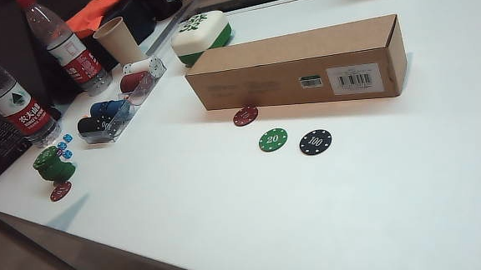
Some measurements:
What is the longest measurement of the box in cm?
29.5 cm
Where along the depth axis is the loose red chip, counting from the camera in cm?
62.1 cm
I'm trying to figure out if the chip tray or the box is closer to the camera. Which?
the box
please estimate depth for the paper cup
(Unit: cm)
81.3 cm
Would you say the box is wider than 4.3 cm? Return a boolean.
true
